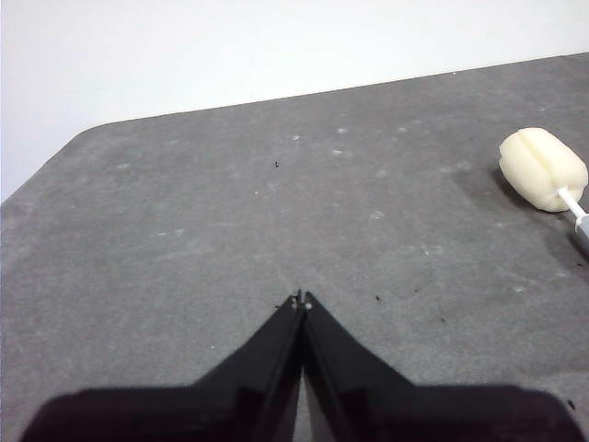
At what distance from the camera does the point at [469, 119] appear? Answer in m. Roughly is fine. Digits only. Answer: 0.55
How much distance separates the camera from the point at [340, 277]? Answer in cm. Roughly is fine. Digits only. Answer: 32
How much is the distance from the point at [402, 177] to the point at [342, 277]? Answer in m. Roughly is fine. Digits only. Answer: 0.17
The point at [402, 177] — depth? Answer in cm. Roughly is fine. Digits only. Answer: 44
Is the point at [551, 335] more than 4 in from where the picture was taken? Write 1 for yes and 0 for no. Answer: 1
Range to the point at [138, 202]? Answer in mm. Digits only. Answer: 472
